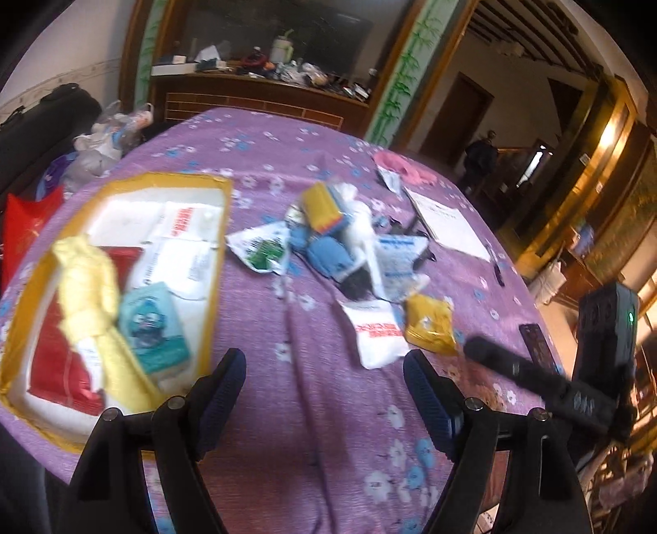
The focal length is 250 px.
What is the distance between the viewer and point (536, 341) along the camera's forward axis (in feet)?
1.084

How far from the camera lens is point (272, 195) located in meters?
0.352

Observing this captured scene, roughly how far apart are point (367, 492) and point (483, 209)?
3220 millimetres

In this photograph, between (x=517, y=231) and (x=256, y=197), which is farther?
(x=517, y=231)

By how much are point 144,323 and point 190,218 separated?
156 millimetres

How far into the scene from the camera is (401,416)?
0.619 ft

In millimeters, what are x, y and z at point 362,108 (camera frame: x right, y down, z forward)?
(196, -900, 1064)

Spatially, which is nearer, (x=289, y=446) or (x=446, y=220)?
(x=289, y=446)

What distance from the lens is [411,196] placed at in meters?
0.520

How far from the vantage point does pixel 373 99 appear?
103.1 cm

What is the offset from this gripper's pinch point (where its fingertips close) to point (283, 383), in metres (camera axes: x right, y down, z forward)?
(-0.033, 0.045, 0.058)

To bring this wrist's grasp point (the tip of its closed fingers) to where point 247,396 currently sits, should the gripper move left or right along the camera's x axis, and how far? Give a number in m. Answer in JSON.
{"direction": "left", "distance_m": 0.058}

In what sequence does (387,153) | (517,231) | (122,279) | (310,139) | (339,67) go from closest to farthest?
(122,279)
(310,139)
(387,153)
(339,67)
(517,231)

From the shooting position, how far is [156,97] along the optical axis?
2.845ft

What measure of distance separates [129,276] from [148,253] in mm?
34

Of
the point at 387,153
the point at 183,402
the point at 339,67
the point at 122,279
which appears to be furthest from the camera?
the point at 339,67

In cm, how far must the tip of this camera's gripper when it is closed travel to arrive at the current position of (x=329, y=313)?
11.8

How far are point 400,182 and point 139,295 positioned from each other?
0.574m

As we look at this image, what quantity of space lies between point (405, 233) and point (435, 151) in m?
4.648

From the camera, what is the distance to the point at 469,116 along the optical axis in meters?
3.234

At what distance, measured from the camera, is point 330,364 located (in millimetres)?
211

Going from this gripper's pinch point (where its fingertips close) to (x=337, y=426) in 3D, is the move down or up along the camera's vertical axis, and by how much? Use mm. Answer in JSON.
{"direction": "down", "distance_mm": 76}

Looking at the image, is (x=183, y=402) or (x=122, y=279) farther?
(x=122, y=279)

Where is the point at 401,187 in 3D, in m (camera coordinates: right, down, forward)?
(0.180, -0.224, 0.541)

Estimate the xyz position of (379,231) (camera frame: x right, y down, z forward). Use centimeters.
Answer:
(6.5, -6.0, 28.6)

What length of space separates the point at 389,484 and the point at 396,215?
37.8 cm

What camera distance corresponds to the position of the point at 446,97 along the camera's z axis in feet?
10.120
